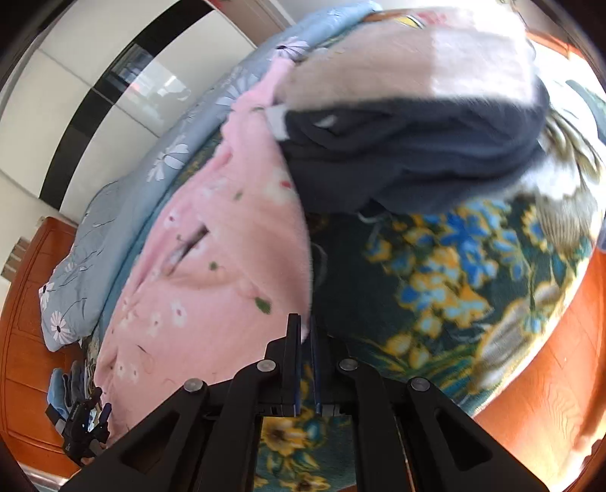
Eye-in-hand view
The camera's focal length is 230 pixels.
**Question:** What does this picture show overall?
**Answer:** A wide-angle view past a black gripper shows a bed with a dark floral cover, a pink blanket, a grey-blue quilt with daisies, and a pile of folded fabric.

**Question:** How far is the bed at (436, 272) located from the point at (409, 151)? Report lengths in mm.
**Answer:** The vector from the bed at (436, 272) to the point at (409, 151) has a length of 80 millimeters.

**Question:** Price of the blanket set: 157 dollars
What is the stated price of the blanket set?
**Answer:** 157 dollars

